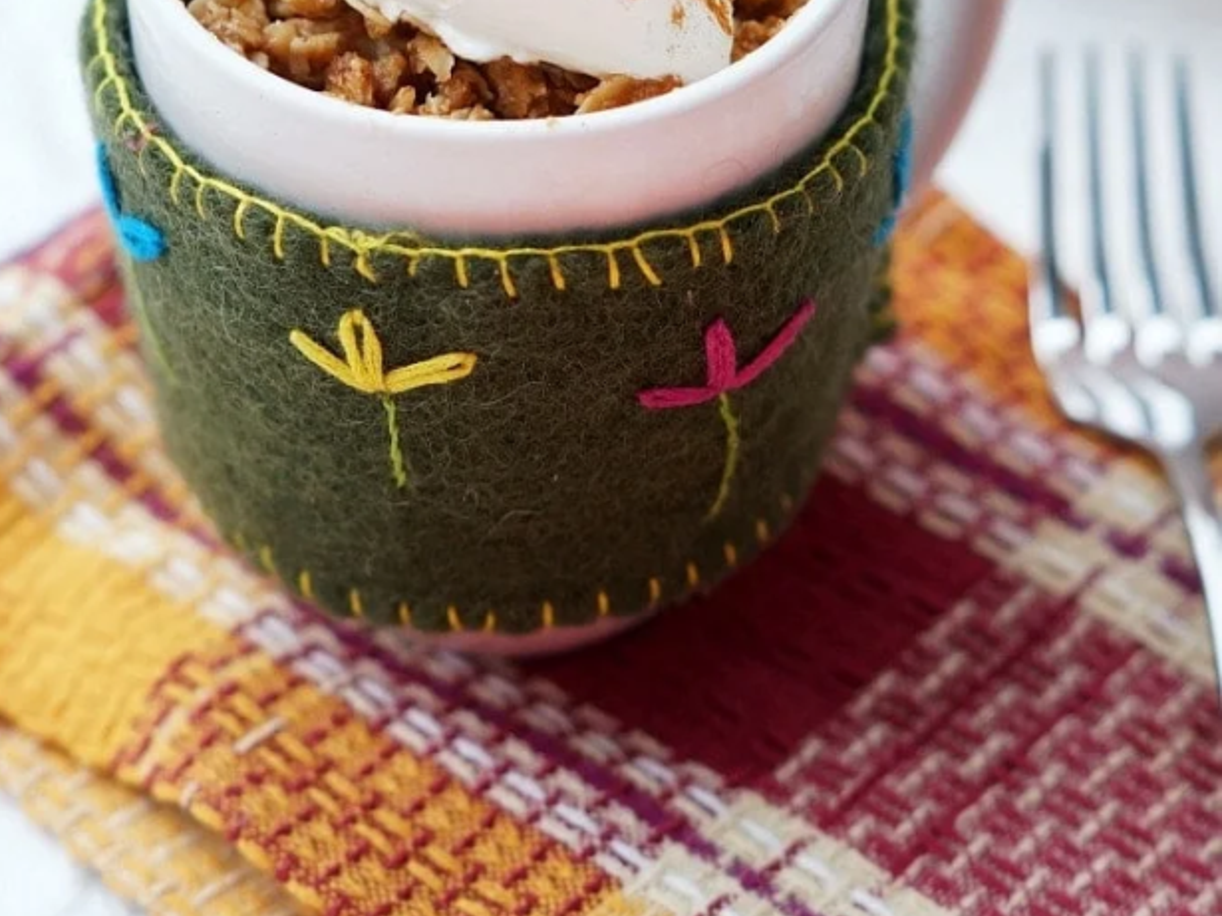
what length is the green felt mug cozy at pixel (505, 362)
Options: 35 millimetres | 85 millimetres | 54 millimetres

85 millimetres

